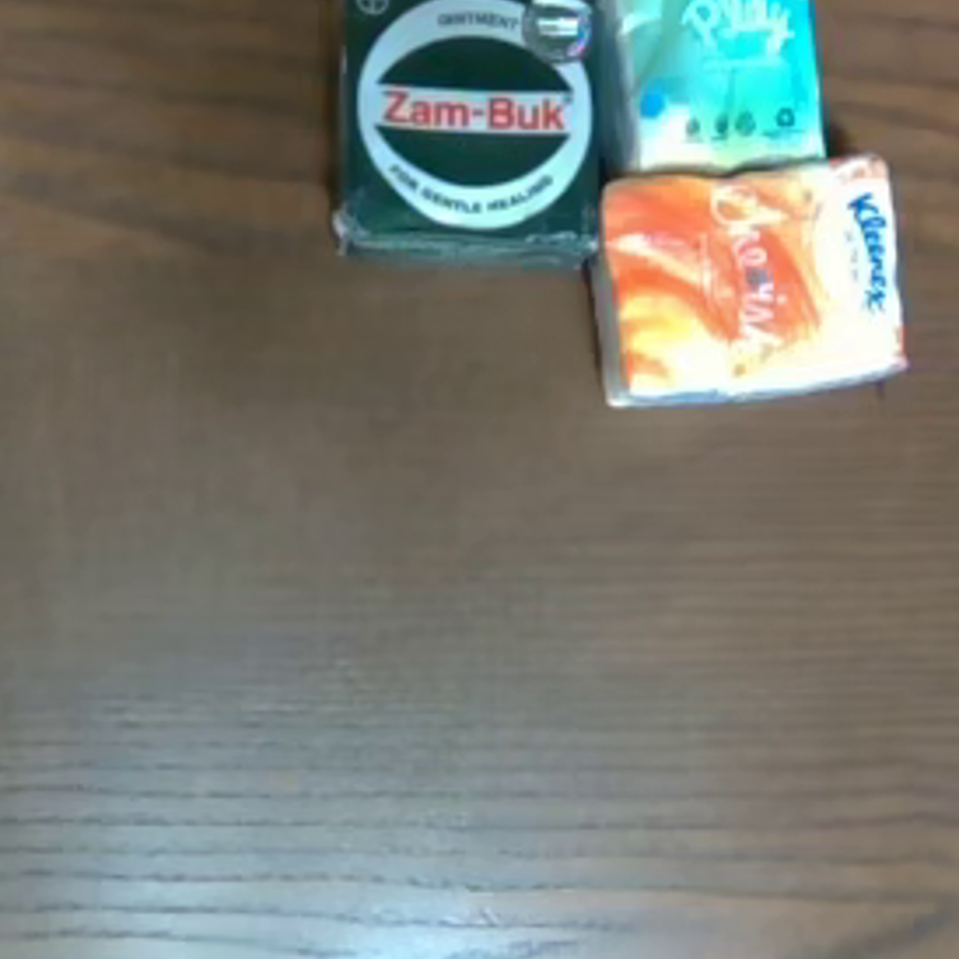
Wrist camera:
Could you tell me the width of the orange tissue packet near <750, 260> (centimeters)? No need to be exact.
7 cm
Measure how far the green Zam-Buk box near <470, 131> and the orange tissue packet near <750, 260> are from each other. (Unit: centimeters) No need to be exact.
7 cm
